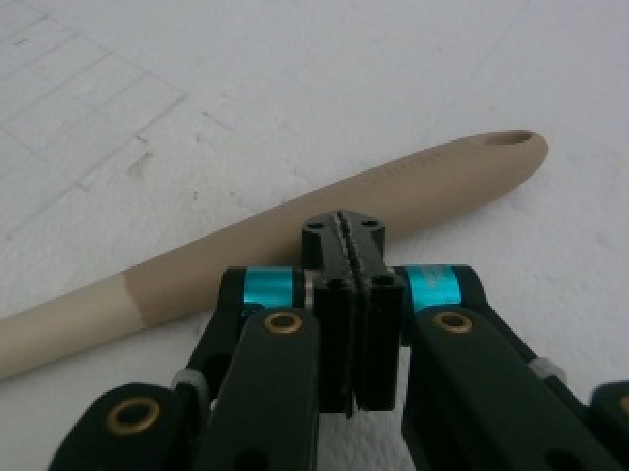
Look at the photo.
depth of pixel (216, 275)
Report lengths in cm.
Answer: approximately 9.3 centimetres
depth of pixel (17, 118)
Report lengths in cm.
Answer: approximately 14.3 centimetres
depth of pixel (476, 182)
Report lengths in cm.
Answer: approximately 10.5 centimetres
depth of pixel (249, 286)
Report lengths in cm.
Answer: approximately 7.6 centimetres
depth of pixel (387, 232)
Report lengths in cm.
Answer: approximately 10.3 centimetres
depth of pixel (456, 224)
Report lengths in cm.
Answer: approximately 12.9 centimetres
